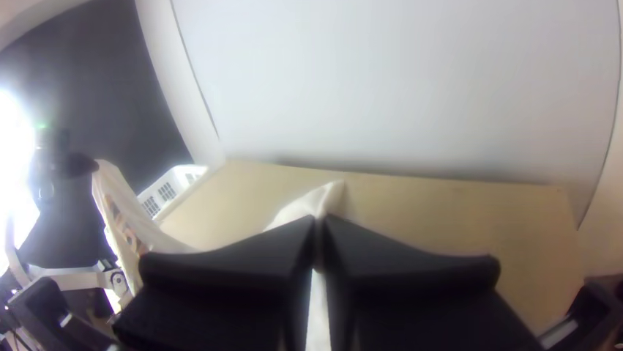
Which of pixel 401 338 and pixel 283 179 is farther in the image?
pixel 283 179

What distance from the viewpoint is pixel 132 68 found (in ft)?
4.539

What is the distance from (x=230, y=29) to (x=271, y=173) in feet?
2.115

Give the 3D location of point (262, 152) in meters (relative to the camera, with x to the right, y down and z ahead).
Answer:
(-0.255, -0.116, 1.287)

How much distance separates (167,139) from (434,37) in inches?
75.07

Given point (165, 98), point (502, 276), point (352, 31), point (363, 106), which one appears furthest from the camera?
point (165, 98)

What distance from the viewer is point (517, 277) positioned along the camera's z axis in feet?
1.021

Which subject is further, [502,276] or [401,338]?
[502,276]

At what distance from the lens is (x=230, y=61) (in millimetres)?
1019

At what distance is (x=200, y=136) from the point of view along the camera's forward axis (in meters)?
1.605

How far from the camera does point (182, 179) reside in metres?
1.217

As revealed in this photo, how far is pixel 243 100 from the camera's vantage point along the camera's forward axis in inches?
44.49

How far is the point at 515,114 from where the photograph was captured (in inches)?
21.00

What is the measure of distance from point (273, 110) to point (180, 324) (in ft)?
3.524

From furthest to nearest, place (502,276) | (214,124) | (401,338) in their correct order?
1. (214,124)
2. (502,276)
3. (401,338)

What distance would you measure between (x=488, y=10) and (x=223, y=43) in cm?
104.1

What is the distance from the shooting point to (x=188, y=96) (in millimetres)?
1408

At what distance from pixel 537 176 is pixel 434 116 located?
0.429 metres

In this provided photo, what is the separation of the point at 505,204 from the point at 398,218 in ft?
0.869

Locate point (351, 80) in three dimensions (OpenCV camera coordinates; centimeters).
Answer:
(13.1, -31.1, 77.6)

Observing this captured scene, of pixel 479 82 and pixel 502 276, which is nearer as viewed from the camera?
pixel 502 276

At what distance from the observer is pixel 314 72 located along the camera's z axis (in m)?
0.833

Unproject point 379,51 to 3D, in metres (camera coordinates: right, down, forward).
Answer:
(0.202, -0.366, 0.665)
